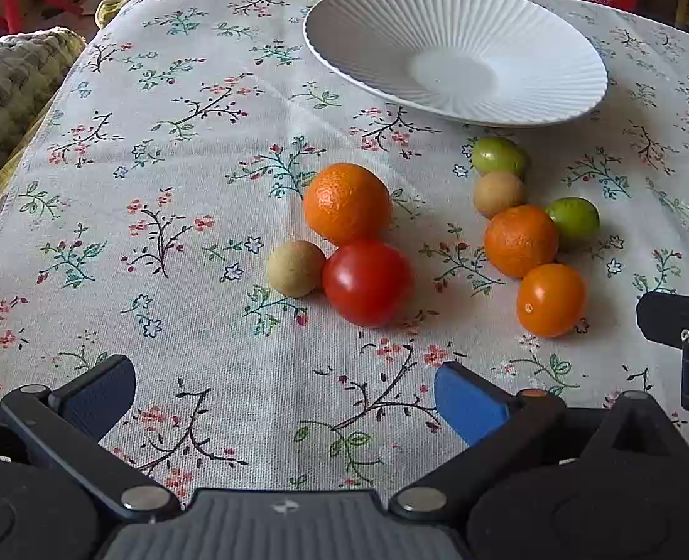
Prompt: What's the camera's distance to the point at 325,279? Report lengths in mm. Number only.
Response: 193

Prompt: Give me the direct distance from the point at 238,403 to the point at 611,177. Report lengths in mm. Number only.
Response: 253

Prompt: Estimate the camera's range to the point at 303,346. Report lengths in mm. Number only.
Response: 195

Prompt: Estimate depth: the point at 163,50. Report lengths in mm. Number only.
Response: 324

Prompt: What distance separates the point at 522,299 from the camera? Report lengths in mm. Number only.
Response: 193

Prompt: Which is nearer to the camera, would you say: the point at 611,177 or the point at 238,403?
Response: point at 238,403

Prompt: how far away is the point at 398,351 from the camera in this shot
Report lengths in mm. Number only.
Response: 194

